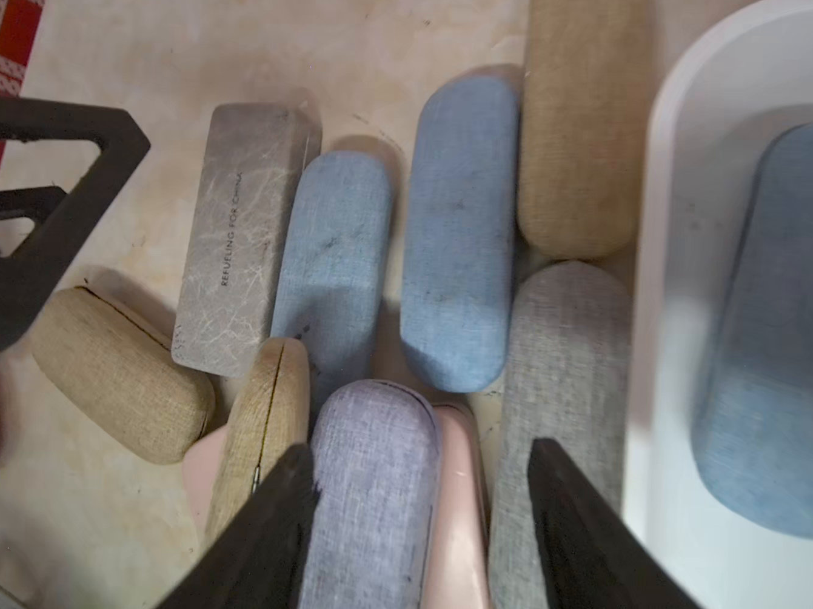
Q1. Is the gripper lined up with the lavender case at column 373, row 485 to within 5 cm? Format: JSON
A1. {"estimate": false}

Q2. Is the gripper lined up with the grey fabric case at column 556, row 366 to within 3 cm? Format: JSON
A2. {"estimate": false}

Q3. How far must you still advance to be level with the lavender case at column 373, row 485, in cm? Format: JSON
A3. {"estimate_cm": 5.3}

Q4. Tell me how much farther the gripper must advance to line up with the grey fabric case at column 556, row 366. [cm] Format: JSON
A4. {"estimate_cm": 8.5}

